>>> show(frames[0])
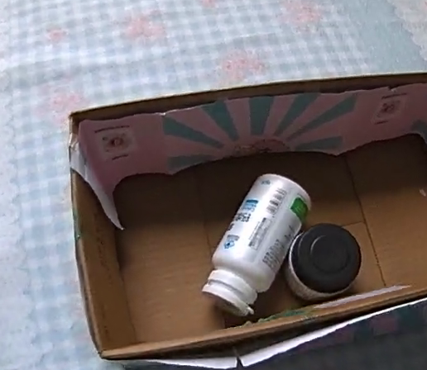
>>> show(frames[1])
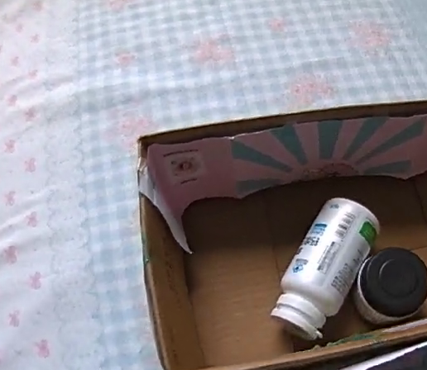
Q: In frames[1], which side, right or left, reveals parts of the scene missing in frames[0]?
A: left
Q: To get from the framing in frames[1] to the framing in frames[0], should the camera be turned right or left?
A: right
